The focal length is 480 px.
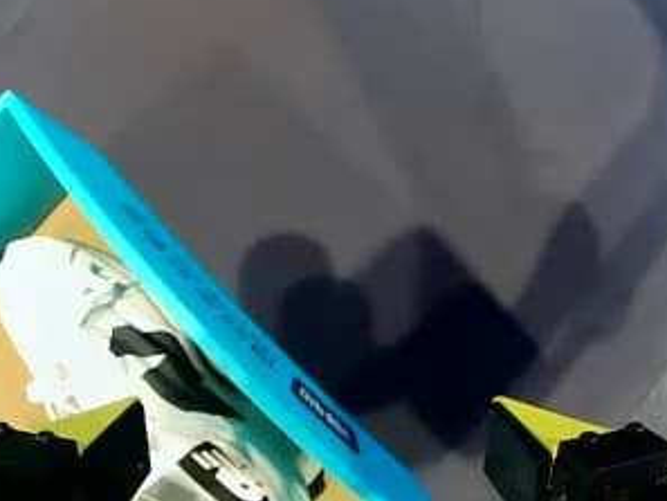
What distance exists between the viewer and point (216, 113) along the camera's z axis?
364 millimetres

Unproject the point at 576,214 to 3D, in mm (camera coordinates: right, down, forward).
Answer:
(209, -29, 371)

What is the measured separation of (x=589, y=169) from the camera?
1.233 ft

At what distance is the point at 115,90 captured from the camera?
36.2 centimetres

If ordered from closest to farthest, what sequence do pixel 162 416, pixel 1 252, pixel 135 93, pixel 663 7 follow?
1. pixel 162 416
2. pixel 1 252
3. pixel 135 93
4. pixel 663 7

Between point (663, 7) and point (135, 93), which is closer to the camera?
point (135, 93)

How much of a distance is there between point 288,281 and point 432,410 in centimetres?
15.0

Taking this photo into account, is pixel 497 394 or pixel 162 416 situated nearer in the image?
pixel 162 416

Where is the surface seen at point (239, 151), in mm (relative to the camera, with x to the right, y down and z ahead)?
(-74, -77, 362)

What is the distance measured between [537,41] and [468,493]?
0.404 meters

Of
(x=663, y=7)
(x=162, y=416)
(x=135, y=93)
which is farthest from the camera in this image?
(x=663, y=7)

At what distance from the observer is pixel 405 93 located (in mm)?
373

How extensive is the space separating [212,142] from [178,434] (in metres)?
0.225

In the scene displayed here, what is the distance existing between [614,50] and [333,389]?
42.0 cm

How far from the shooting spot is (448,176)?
1.208ft

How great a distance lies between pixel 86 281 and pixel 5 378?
6.35 inches

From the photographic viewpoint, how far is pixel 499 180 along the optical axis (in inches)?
14.57

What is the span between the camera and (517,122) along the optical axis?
1.234 feet

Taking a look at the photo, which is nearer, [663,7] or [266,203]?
[266,203]

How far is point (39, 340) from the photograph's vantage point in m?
0.262

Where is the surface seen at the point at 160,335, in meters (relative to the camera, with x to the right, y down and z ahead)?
(-0.113, 0.057, 0.295)

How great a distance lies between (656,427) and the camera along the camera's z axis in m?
0.360

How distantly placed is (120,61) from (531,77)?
36.7 cm
